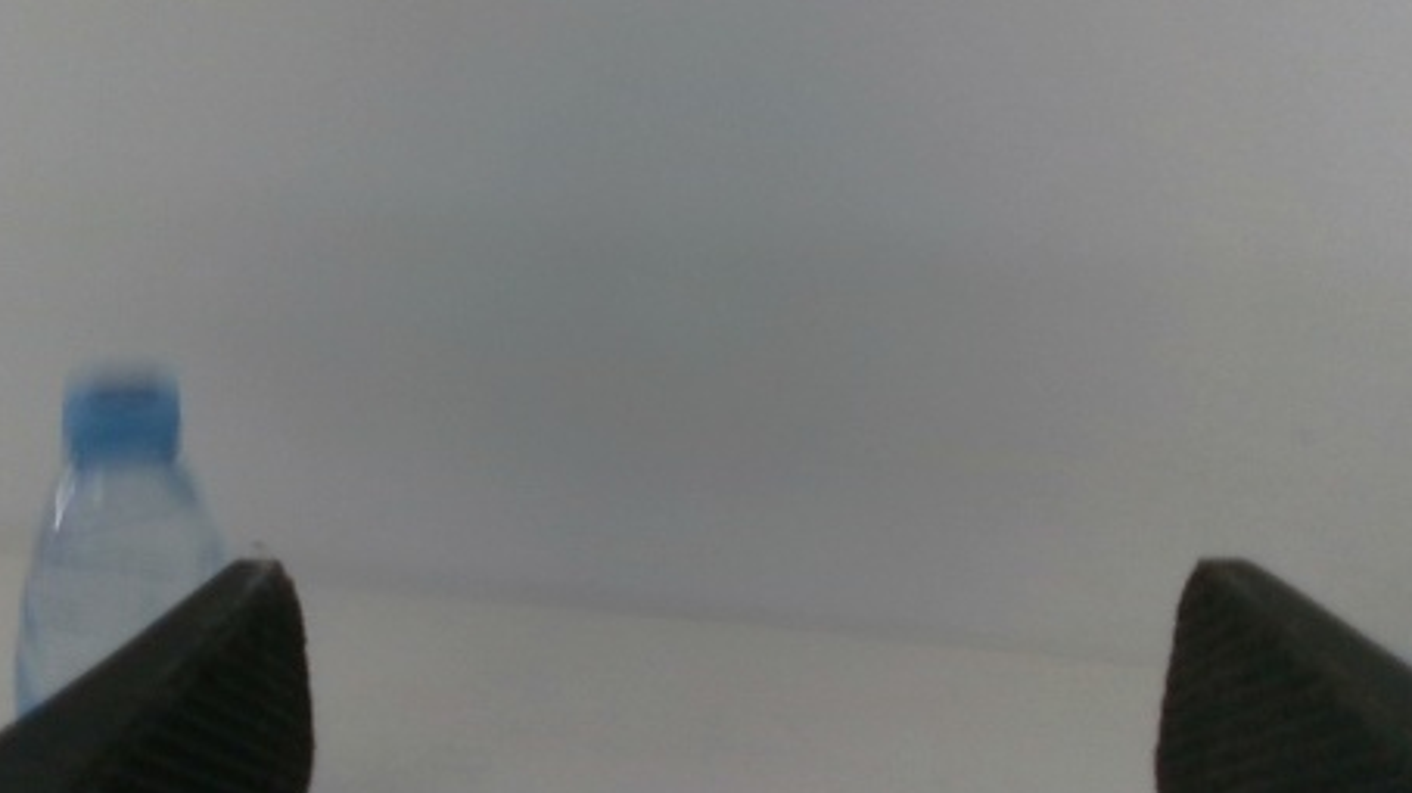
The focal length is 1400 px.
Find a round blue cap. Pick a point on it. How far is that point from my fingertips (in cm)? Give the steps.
Where the fingertips would meet: at (732, 675), depth ≈ 11.9 cm
Round blue cap: at (122, 402), depth ≈ 40.6 cm
Forward = object depth − fingertip depth = 40.6 − 11.9 = 28.7 cm
Right of the fingertips ≈ -15.8 cm
Down from the fingertips ≈ -0.1 cm
Distance = √(forward² + right² + down²) = √(28.7² + (-15.8)² + (-0.1)²) = 32.8 cm
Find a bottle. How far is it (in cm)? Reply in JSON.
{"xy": [129, 539], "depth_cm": 40.5}
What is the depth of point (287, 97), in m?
0.63
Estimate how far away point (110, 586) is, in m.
0.40
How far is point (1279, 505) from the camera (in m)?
0.62
